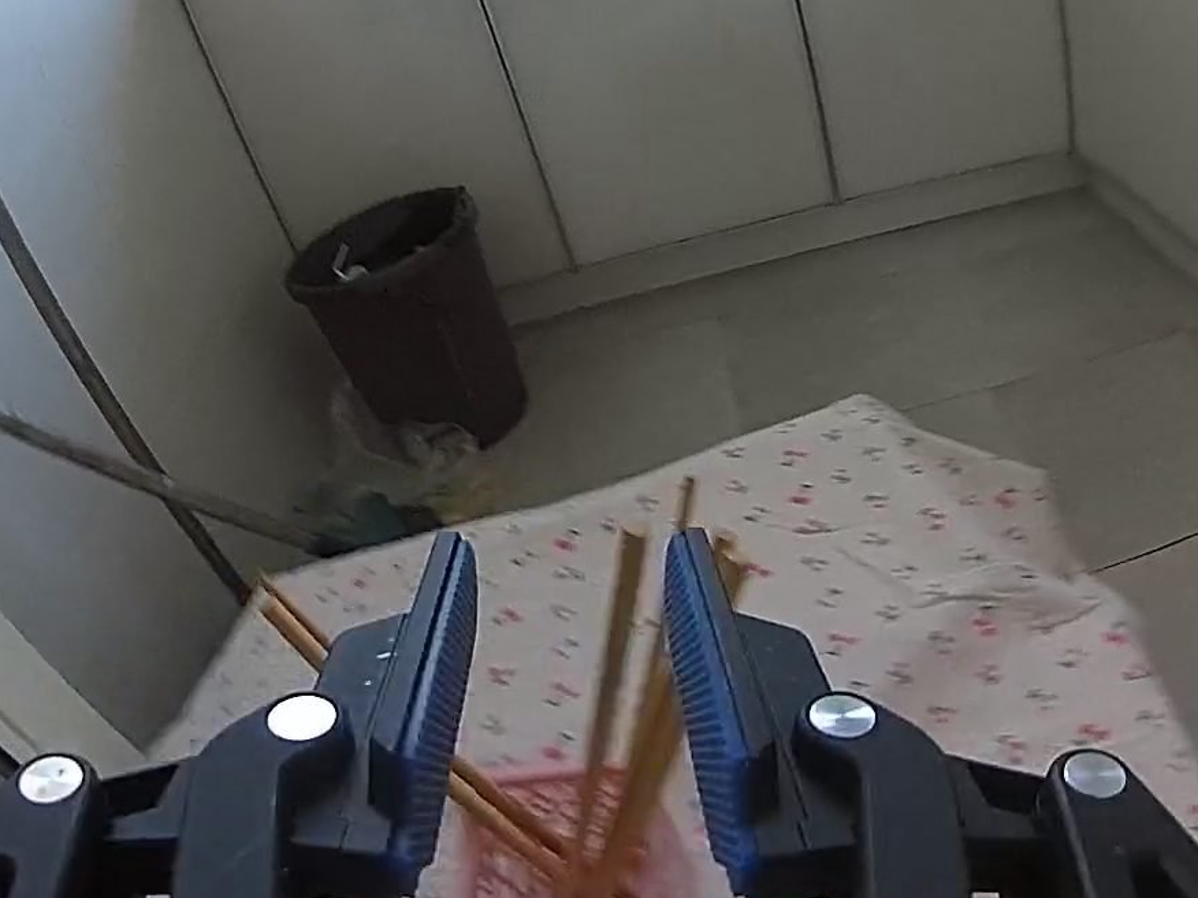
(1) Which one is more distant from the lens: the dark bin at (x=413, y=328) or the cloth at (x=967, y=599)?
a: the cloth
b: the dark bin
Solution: b
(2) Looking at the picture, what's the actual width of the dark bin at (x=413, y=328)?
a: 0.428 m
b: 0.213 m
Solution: b
